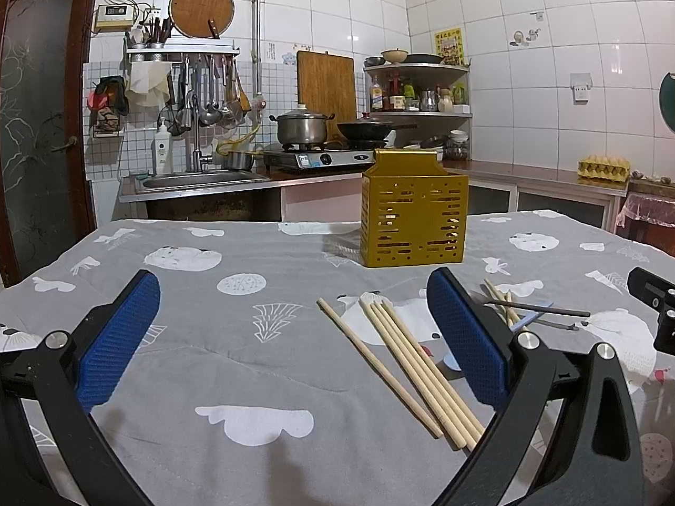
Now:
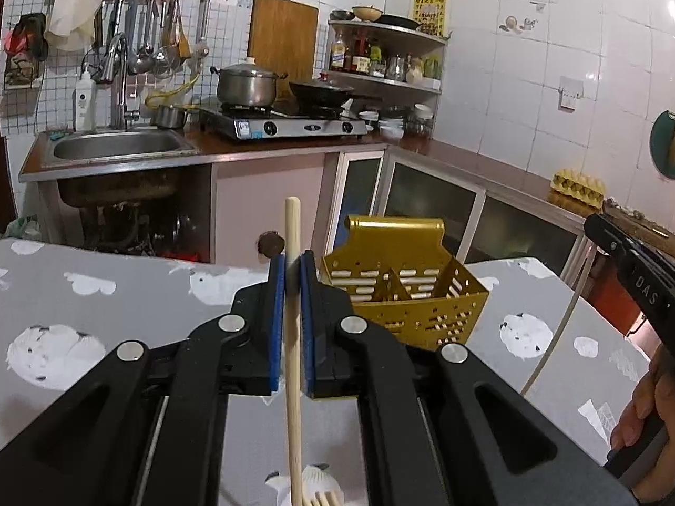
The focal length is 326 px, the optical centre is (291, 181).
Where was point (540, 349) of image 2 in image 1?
[546, 247]
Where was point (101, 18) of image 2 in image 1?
[171, 80]
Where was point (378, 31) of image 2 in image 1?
[408, 70]
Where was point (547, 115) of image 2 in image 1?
[565, 113]
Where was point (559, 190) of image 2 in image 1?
[585, 175]
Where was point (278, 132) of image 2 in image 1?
[333, 162]
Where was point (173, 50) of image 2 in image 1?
[236, 104]
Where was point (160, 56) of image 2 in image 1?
[225, 110]
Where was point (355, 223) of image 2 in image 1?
[378, 151]
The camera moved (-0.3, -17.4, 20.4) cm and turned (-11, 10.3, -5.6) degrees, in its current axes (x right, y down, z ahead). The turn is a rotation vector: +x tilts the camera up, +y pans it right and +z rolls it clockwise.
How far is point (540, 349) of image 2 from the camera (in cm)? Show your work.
Match in image 1: (546, 247)
Lens distortion: too large to triangulate
Depth ≈ 30.8 cm
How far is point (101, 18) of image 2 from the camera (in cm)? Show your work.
Match in image 1: (171, 80)
Lens distortion: too large to triangulate
Depth ≈ 104.7 cm
